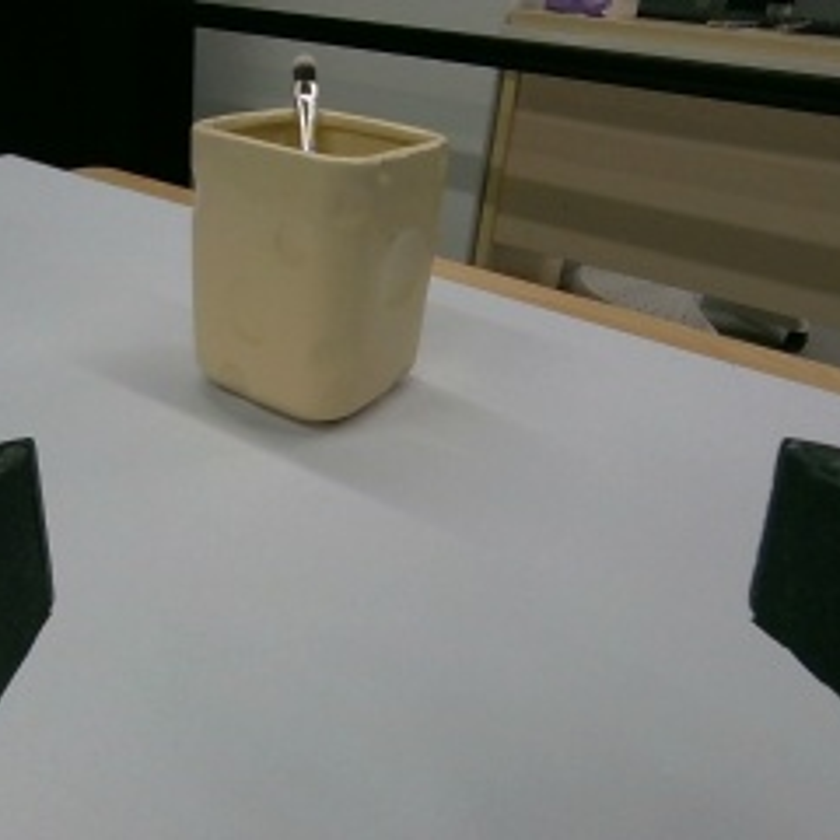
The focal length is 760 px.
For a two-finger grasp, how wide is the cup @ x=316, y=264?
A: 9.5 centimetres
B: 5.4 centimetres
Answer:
A
